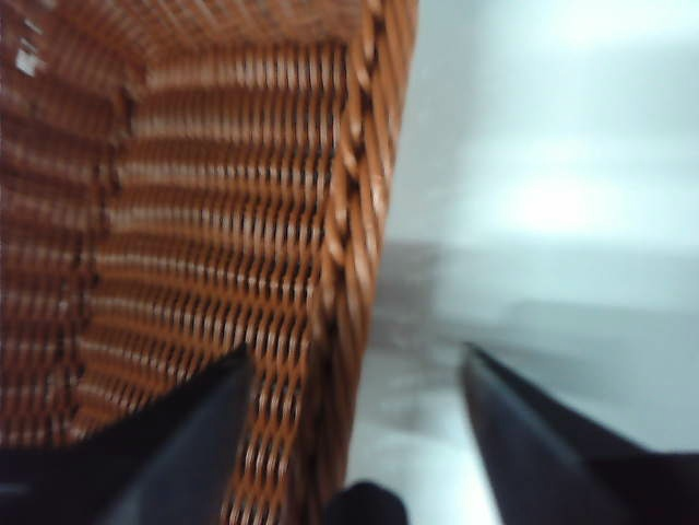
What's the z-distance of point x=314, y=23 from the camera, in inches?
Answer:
7.6
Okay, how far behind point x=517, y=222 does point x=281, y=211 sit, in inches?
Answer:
1.1
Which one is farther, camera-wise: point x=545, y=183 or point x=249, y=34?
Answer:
point x=249, y=34
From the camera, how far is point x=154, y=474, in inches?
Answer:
3.1
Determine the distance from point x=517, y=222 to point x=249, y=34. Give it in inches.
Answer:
5.3
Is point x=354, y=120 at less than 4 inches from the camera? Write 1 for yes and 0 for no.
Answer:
0
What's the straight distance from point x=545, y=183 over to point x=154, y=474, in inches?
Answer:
5.7
